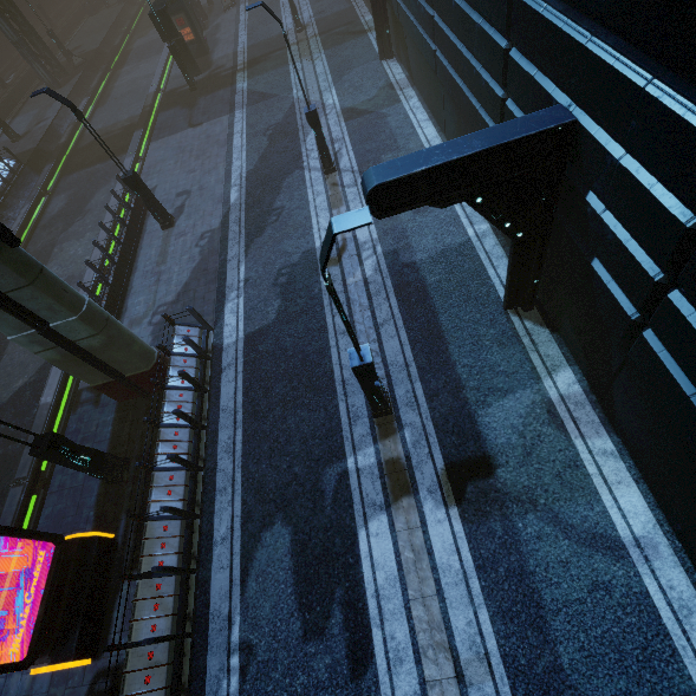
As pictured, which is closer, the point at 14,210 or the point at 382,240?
the point at 382,240

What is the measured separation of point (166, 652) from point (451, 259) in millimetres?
12112

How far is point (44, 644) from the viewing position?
7.80 metres

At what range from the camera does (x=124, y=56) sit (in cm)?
3889

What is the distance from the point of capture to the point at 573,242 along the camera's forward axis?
7.24m

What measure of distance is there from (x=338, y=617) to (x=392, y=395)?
5.00 meters

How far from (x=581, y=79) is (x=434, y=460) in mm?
7429

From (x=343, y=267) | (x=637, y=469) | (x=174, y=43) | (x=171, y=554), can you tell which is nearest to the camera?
(x=637, y=469)

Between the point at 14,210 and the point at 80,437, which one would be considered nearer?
the point at 80,437

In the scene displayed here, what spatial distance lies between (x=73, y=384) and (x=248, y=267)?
8014 millimetres

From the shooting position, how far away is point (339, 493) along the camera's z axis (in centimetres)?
879

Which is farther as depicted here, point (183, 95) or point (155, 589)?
point (183, 95)

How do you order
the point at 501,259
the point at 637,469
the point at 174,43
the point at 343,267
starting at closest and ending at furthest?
the point at 637,469 → the point at 501,259 → the point at 343,267 → the point at 174,43

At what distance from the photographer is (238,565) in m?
8.51

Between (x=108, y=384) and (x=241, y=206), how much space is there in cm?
928

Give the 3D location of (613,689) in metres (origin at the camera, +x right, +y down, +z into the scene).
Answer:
(4.33, 5.57, 5.88)

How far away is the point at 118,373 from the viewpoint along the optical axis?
1086cm

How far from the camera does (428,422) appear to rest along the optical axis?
9.15 m

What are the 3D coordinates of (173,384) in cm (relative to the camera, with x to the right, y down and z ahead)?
(-509, 109, 1113)

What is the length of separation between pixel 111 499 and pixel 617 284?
505 inches

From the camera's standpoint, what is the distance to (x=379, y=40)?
20034 millimetres

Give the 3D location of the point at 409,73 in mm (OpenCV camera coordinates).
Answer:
(3034, -13364, 18843)

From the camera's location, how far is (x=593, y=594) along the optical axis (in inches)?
259
